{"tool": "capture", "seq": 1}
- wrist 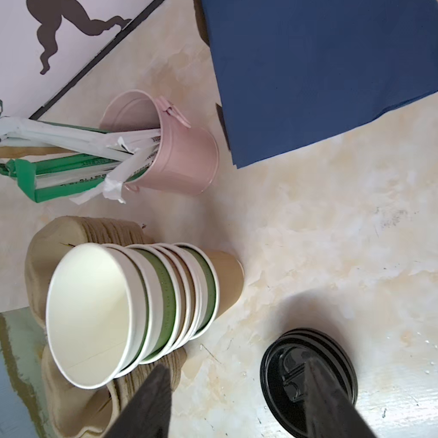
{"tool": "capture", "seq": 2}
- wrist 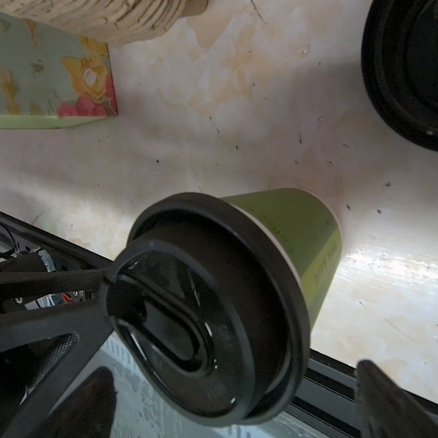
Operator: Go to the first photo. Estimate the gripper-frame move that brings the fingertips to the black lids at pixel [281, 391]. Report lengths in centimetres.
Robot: 4.5 right, 20.3 down, 13.2 forward
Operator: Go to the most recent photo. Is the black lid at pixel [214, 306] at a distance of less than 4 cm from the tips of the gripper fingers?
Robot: yes
